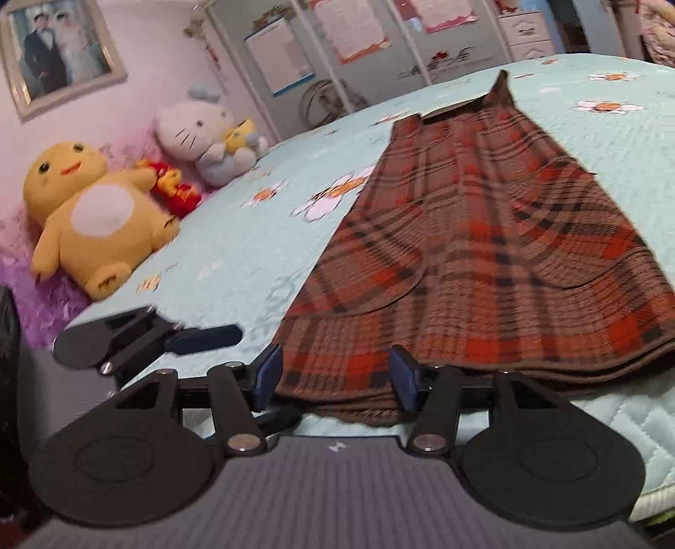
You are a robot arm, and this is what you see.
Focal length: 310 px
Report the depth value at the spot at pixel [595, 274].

133 mm.

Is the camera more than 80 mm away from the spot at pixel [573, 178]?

Yes.

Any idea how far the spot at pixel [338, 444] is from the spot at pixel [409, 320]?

145 mm.

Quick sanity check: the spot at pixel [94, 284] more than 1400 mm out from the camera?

No.

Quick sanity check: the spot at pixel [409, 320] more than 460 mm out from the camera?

No.

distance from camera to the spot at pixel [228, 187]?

1227 mm.

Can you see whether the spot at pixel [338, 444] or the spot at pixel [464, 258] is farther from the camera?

The spot at pixel [464, 258].

